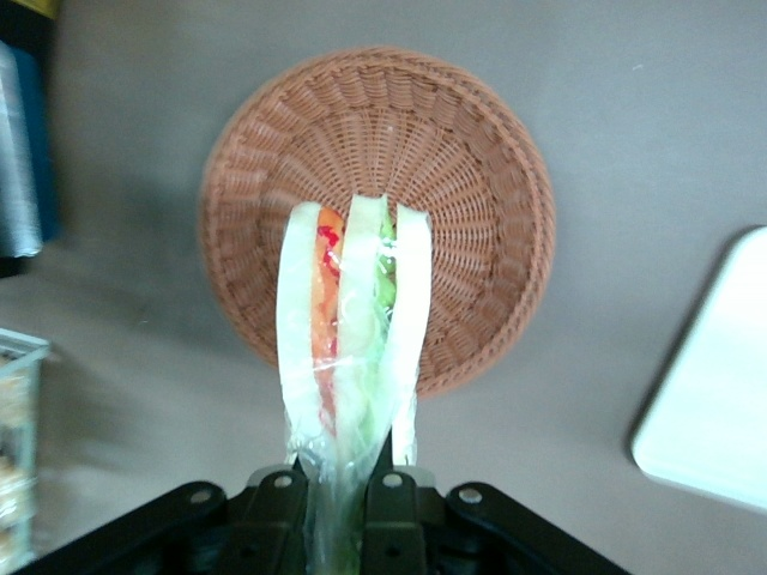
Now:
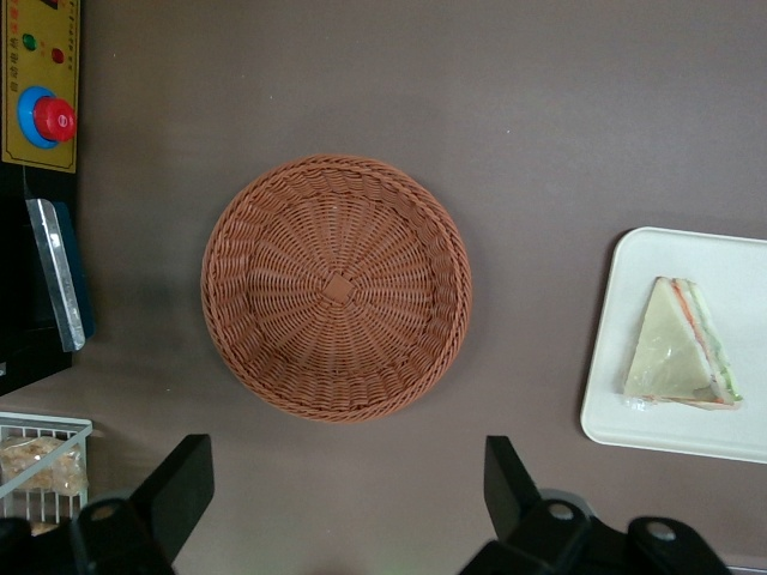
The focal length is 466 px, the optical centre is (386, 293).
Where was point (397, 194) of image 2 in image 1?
[479, 123]
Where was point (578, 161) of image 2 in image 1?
[718, 122]
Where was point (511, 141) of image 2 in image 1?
[637, 81]
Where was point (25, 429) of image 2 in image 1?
out of view
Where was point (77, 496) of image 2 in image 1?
[20, 429]
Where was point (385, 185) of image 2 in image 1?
[467, 106]
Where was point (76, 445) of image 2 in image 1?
[24, 368]
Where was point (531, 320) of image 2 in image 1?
[604, 316]
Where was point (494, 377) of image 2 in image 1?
[541, 376]
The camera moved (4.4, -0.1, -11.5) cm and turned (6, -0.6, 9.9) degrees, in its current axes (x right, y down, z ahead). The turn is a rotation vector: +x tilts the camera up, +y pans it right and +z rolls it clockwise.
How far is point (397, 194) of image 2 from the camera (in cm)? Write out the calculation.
Same point in image 1: (479, 123)
Lens distortion: small
Without the rotation = (479, 123) rotated by (-6, 0.6, -9.9) degrees = (455, 163)
Disparity in x = 455 − 397 = 58 px
Pixels from centre = 455 − 386 = 69 px
Depth = (focal length × move right − pixels from centre × move ahead) / disparity = (466 × 4.4 − 69 × (-11.5)) / 58 = (2050.4 − (-793.5)) / 58 = 2843.9 / 58 = 49.0 cm
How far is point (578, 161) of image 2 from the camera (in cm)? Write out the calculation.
Same point in image 1: (718, 122)
Lens distortion: small
Without the rotation = (718, 122) rotated by (-6, 0.6, -9.9) degrees = (683, 122)
Disparity in x = 683 − 578 = 105 px
Pixels from centre = 683 − 386 = 297 px
Depth = (focal length × move right − pixels from centre × move ahead) / disparity = (466 × 4.4 − 297 × (-11.5)) / 105 = (2050.4 − (-3415.5)) / 105 = 5465.9 / 105 = 52.1 cm
